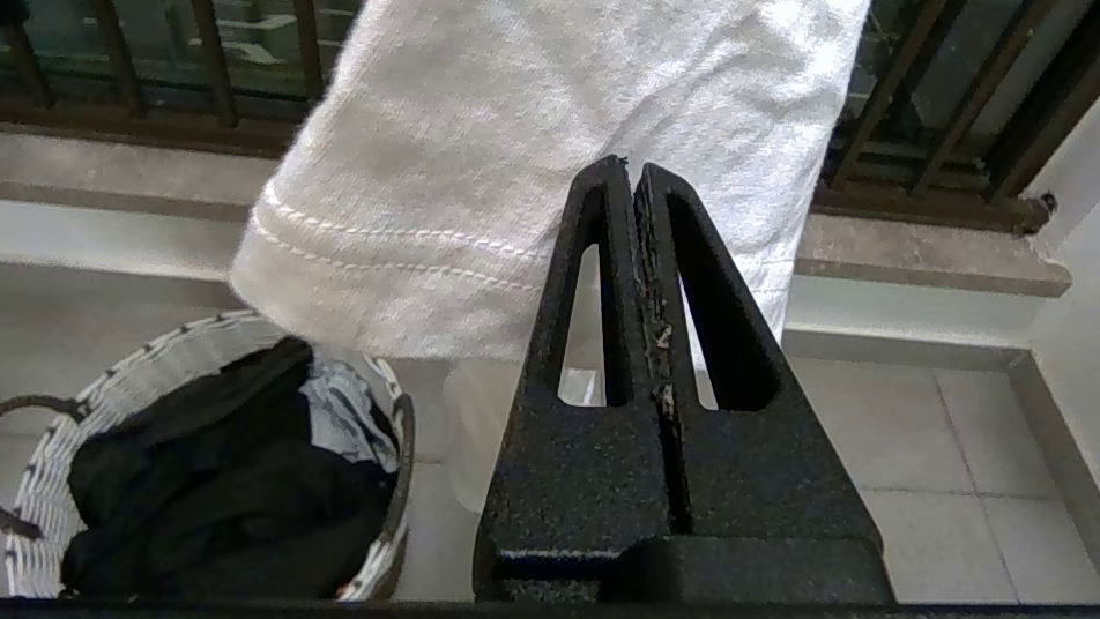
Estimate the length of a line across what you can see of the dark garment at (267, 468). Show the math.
Physical size ≈ 30.1 cm
Opposite edges: (72, 468), (380, 468)
Size in pixels = 380 - 72 = 308 px
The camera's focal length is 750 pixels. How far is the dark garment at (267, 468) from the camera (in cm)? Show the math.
Distance from the camera = focal length × physical size / size in pixels = 750 × 30.1 / 308 = 73.3 cm
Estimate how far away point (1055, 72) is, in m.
1.026
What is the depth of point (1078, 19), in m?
0.982
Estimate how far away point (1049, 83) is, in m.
1.040
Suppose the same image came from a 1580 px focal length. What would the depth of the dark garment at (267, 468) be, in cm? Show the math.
Distance from the camera = focal length × physical size / size in pixels = 1580 × 30.1 / 308 = 154.4 cm
